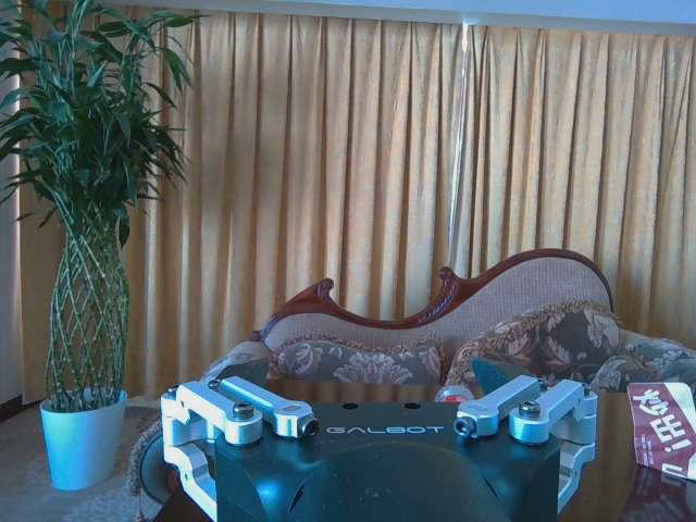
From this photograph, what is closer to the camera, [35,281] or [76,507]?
[76,507]

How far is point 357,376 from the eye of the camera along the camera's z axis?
5.632 feet

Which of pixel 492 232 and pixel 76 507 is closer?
pixel 76 507

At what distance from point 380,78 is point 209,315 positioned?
5.642ft

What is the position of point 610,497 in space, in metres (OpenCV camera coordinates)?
(0.301, 0.266, 0.489)

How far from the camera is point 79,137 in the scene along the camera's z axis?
5.480 feet

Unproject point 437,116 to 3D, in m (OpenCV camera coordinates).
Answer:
(0.513, -0.872, 2.490)

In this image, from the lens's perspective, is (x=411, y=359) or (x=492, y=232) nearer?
(x=411, y=359)

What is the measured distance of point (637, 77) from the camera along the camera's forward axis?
2545mm

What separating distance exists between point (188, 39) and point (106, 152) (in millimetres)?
1095

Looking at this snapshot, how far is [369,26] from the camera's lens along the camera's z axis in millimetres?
2458

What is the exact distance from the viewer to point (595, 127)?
2.547 metres

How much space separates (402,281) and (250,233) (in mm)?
947

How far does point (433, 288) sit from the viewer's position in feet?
8.295

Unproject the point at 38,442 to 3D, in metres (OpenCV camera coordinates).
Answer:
(-1.575, 0.889, 2.152)

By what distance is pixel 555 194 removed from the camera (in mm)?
2574

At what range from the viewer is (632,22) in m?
2.322

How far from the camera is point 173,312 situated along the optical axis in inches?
99.76

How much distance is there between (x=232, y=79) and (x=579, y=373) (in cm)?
232.3

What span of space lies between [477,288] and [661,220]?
1.462m

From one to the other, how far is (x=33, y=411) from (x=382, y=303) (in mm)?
2112
